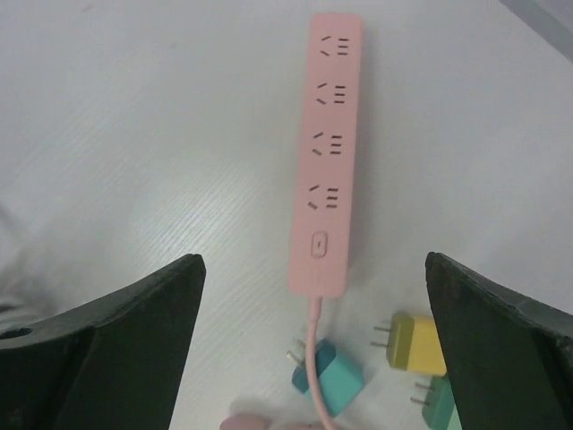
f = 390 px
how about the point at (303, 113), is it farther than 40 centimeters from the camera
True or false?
false
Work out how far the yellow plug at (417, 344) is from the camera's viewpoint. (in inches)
11.5 inches
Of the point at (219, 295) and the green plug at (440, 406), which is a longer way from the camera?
the point at (219, 295)
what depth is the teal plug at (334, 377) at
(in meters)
0.299 meters
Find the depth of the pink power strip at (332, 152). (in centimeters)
29.8 centimeters
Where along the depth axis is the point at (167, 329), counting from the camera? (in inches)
4.6 inches
